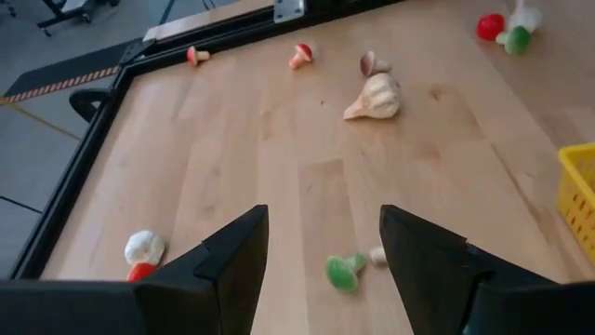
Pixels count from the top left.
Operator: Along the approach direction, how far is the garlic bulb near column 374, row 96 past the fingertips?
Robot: Around 8.8 in forward.
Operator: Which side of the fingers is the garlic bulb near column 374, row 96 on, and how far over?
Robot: About 2.6 in right, I think.
